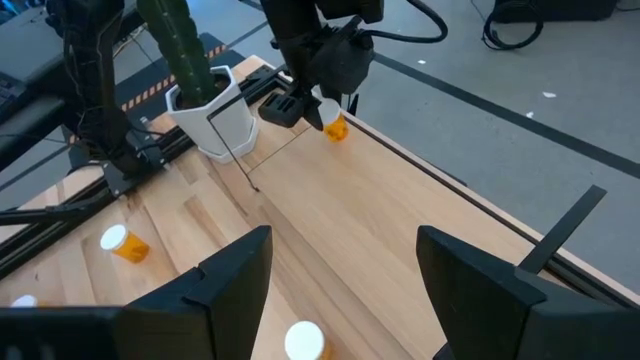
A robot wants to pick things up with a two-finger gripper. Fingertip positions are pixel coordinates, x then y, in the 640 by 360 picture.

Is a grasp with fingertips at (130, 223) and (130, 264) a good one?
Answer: Yes

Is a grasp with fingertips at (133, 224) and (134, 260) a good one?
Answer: Yes

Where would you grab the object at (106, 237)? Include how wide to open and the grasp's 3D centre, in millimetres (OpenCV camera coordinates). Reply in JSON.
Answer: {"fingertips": [[112, 261], [139, 229]], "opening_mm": 64, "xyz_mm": [-322, 107, 548]}

